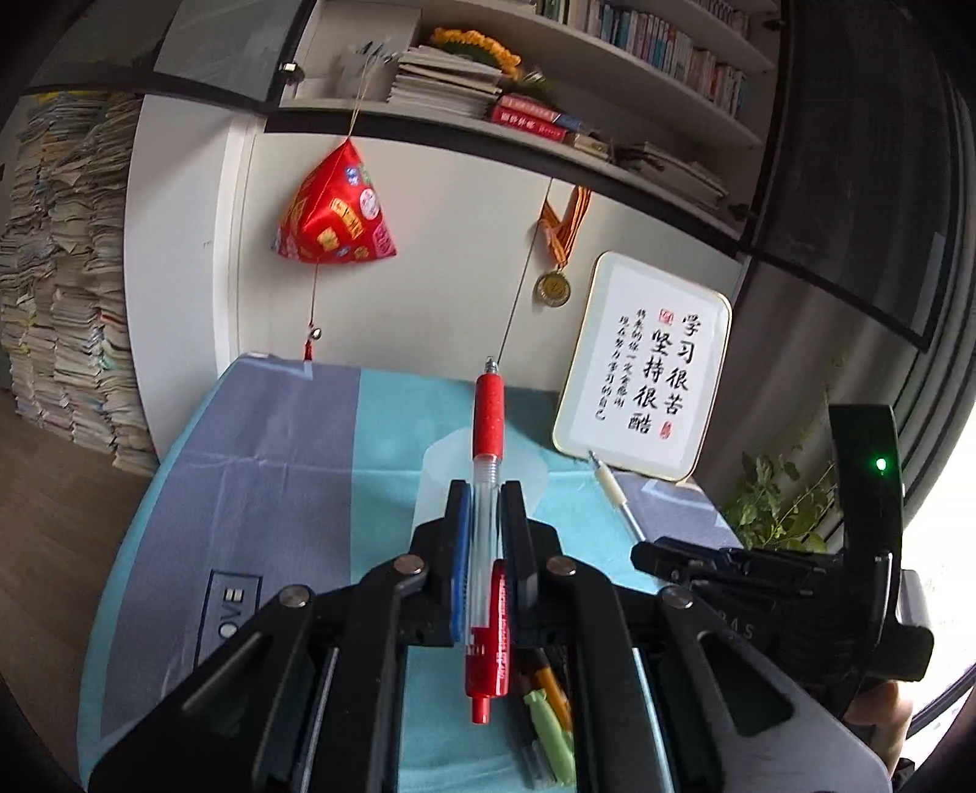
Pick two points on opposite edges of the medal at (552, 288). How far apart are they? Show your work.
Physical size ≈ 6.8 cm
Edges: (542, 274), (563, 304)
Size in pixels = √((563 − 542)² + (304 − 274)²) = 37 px
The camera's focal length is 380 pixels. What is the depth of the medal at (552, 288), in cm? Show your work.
Distance from the camera = focal length × physical size / size in pixels = 380 × 6.8 / 37 = 69.8 cm
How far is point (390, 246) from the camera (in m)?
0.56
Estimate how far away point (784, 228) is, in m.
0.60
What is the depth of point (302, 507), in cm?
25.7
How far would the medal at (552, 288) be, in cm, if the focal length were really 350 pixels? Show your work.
Distance from the camera = focal length × physical size / size in pixels = 350 × 6.8 / 37 = 64.3 cm
